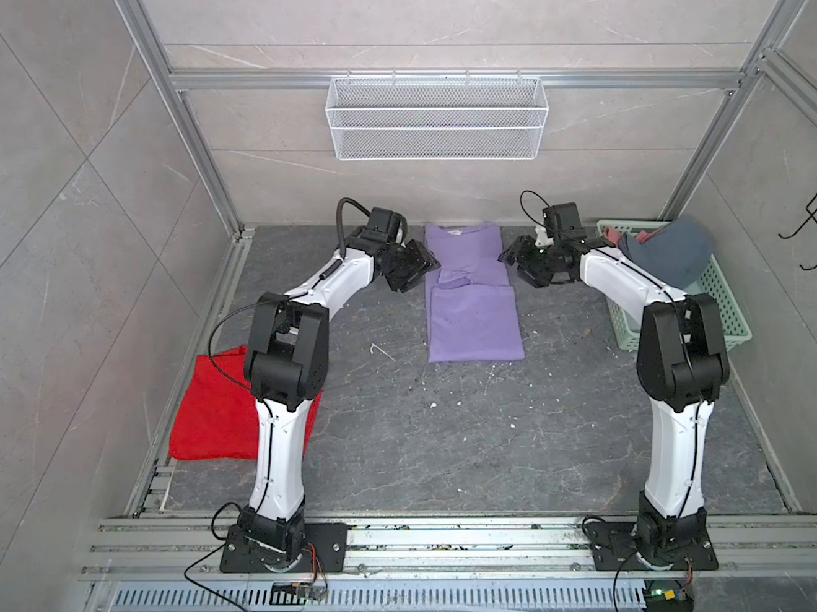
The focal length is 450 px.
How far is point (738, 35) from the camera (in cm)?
88.3
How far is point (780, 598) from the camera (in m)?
0.712
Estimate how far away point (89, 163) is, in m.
0.743
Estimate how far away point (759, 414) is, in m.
0.947
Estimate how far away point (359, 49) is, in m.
0.898
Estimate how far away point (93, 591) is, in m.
0.722
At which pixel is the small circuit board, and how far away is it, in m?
(281, 592), 0.736 m
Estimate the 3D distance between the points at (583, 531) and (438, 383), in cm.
36.4
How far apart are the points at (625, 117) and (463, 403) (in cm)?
72.6
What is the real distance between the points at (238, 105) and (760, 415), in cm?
129.6
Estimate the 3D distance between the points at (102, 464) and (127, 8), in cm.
80.7
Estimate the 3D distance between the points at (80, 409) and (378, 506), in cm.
51.6
